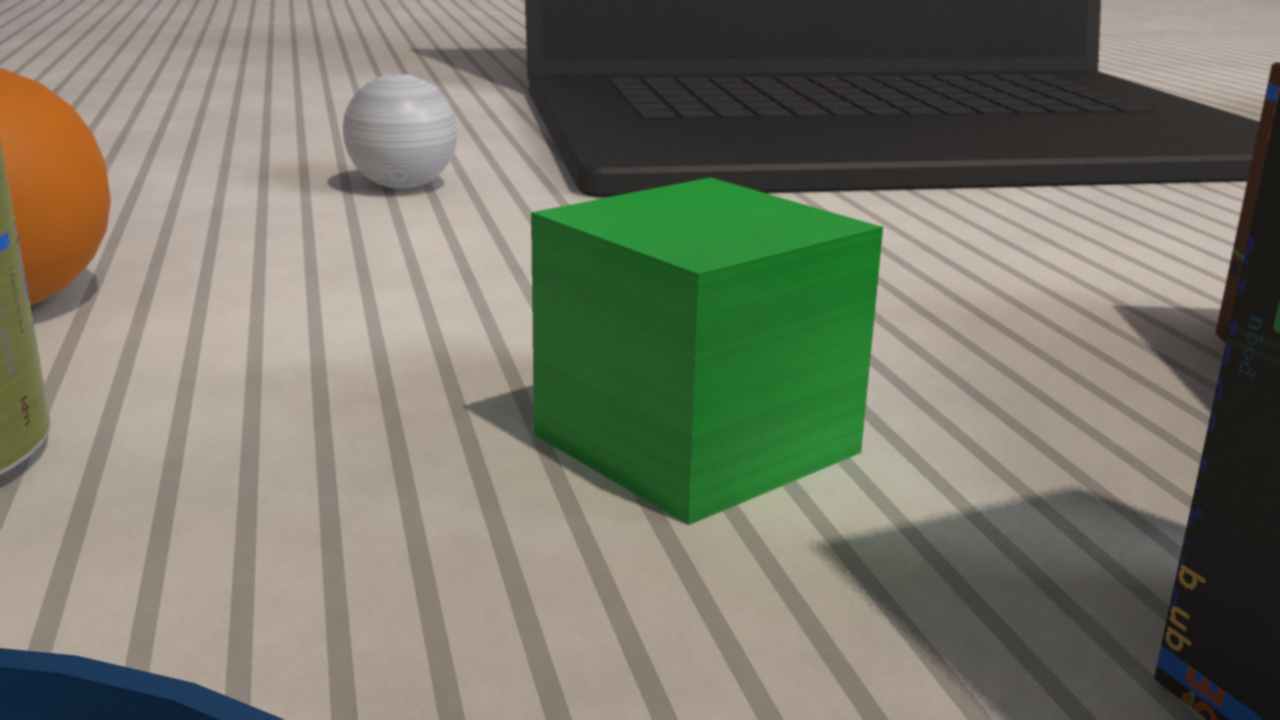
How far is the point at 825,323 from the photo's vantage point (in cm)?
25.9

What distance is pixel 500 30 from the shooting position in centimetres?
95.9

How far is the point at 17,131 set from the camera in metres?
0.32

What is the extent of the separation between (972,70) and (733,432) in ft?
1.81

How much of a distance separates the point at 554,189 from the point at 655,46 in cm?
23.3

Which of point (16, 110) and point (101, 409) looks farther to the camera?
point (16, 110)

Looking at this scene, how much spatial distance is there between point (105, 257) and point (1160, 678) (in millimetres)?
343

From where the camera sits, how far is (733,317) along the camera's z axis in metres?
0.24

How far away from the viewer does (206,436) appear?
28.3cm

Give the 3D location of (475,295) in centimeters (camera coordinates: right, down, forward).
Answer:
(-5.1, -2.0, 37.8)

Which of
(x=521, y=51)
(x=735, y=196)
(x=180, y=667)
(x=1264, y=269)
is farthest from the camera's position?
(x=521, y=51)

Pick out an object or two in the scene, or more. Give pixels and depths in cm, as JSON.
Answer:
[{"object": "laptop", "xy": [858, 98], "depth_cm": 63.7}, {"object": "cube", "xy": [702, 340], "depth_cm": 23.6}]

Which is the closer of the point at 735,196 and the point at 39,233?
the point at 735,196

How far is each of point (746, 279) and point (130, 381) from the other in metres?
0.17

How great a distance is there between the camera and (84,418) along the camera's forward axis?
291mm

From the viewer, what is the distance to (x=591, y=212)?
26.8 centimetres

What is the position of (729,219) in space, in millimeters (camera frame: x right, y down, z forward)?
(19, -30, 265)

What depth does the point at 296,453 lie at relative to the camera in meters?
0.28
